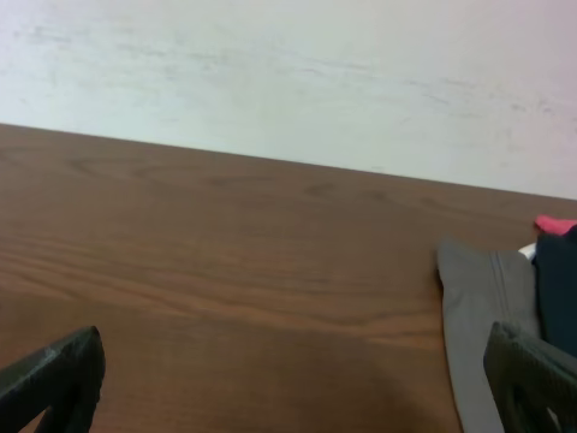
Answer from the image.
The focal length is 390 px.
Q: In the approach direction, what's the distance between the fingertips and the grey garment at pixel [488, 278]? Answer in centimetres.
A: Still 24.1 centimetres.
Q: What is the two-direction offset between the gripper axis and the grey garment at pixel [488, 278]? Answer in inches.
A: It's 7.4 inches to the right and 5.4 inches down in the gripper's frame.
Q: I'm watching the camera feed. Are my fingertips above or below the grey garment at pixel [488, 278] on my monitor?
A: The fingertips appear below the grey garment at pixel [488, 278] in the image.
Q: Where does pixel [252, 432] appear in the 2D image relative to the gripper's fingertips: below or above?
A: In the 2D image, pixel [252, 432] is below the gripper's fingertips.
